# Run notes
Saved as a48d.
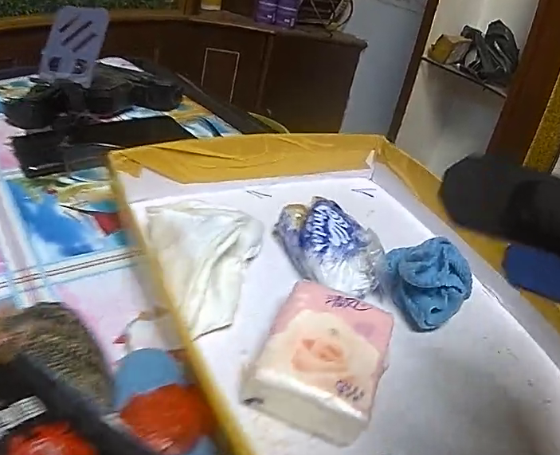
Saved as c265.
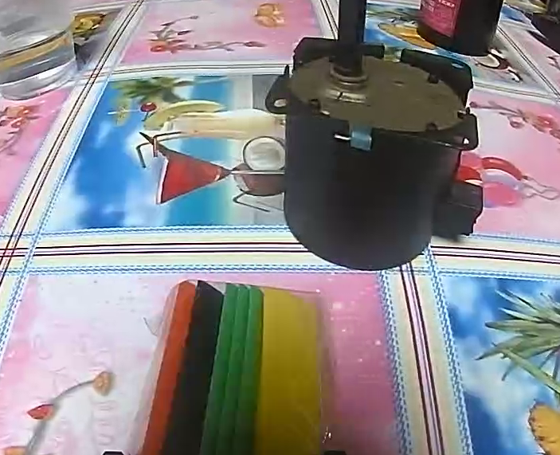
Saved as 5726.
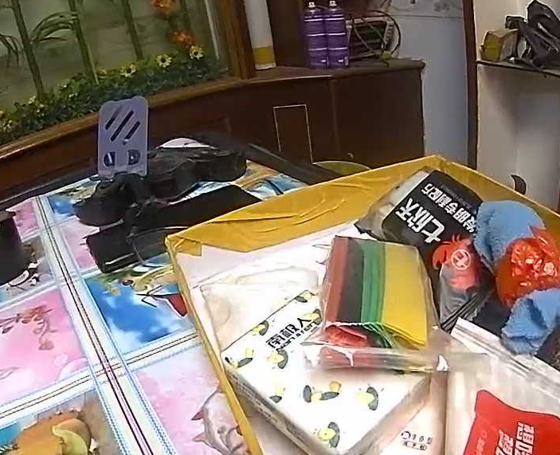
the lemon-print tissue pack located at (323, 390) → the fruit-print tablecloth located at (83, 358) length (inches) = 7.3
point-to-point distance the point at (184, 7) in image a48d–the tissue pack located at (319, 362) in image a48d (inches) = 57.1
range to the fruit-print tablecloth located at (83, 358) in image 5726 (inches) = 11.4
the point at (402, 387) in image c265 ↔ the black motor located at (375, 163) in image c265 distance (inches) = 2.6
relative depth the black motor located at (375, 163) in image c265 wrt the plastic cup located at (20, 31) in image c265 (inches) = -4.0
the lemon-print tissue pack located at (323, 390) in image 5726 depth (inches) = 7.0
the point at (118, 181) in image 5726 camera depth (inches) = 19.9
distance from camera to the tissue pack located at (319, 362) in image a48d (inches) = 8.3
